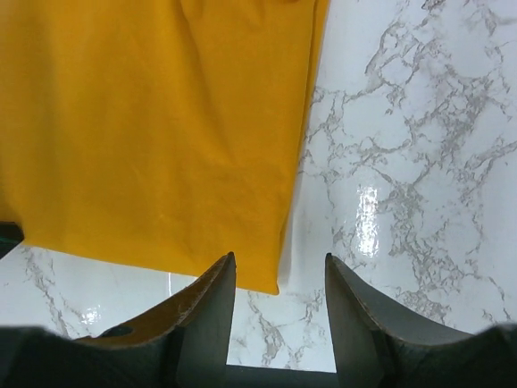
Operator: How far does the yellow cloth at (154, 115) sit from the gripper fingertips?
Robot: 12.5 cm
